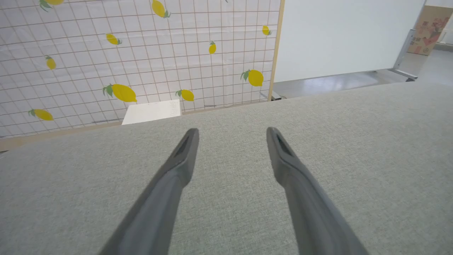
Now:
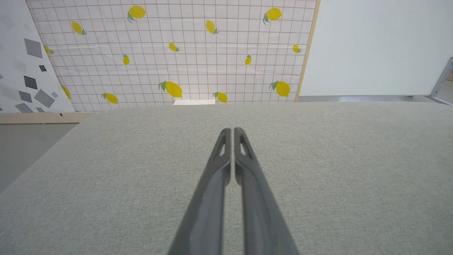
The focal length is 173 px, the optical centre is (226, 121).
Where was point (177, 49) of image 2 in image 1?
[119, 42]
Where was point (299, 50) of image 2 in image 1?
[269, 32]
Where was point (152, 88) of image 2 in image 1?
[95, 94]
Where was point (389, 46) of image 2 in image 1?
[356, 21]
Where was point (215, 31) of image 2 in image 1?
[165, 14]
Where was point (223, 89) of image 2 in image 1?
[187, 86]
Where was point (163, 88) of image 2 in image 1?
[110, 93]
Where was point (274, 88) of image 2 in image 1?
[246, 78]
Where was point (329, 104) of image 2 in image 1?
[322, 99]
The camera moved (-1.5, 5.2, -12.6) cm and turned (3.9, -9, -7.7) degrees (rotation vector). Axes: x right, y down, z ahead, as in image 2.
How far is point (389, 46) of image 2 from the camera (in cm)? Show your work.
Match in image 1: (356, 21)
Lens distortion: too large to triangulate
Depth ≈ 101.0 cm
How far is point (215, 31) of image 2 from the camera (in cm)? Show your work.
Match in image 1: (165, 14)
Lens distortion: small
Corrected for the turn = (165, 14) rotated by (-3.9, 9, 7.7) degrees = (209, 28)
Disparity in x = 209 - 215 = -6 px, too small to triangulate
Depth ≈ 77.0 cm
